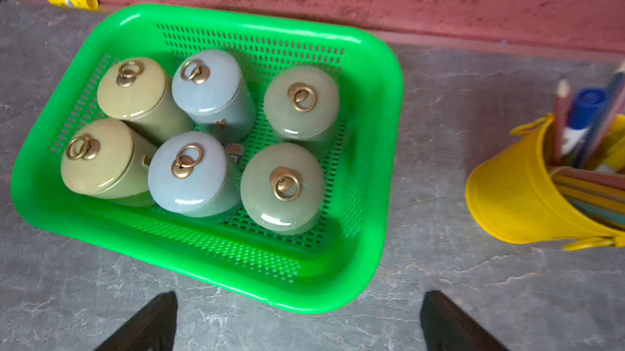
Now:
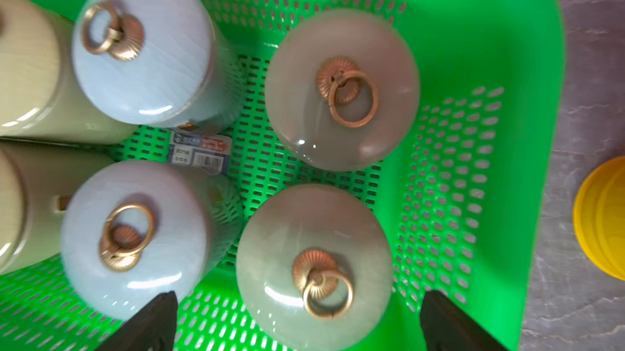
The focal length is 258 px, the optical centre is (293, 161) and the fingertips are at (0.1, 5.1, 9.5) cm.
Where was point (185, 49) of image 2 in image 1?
[227, 80]
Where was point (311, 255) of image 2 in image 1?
[280, 170]
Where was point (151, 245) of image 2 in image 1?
[198, 165]
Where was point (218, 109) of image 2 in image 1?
[239, 119]
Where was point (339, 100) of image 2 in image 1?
[297, 99]
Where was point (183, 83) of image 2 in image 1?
[223, 95]
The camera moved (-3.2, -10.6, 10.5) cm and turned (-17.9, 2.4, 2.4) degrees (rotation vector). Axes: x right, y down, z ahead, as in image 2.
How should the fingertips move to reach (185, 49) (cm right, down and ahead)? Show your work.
Match in image 1: (227, 80)
Lens distortion: small, but non-square pixels can throw off triangulation
Depth ≈ 13.2 cm
Right of the camera ≈ -5.5 cm
Down from the camera ≈ -5.4 cm
From the fingertips = (right, down, depth) - fingertips = (-5.5, -5.4, 13.2) - (0.1, 5.1, 9.5) = (-5.6, -10.5, 3.7) cm
Between the fingers? no
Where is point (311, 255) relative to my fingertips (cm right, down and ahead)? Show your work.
Match in image 1: (280, 170)
Lens distortion: small
Corrected for the turn = (280, 170) rotated by (17.9, -2.4, -2.4) degrees = (267, 88)
Shift in y = 88 - 255 = -167 px
Pixels from centre = 88 - 161 = -73 px
Depth = (focal length * move down - pixels from centre * move ahead) / shift = (258 * (-10.6) - (-73) * 10.5) / (-167) = (-2734.8 - (-766.5)) / (-167) = -1968.3 / (-167) = 11.8 cm
Right of the camera ≈ 0.8 cm
Down from the camera ≈ 4.0 cm
From the fingertips = (right, down, depth) - fingertips = (0.8, 4.0, 11.8) - (0.1, 5.1, 9.5) = (0.7, -1.1, 2.3) cm
Between the fingers? no
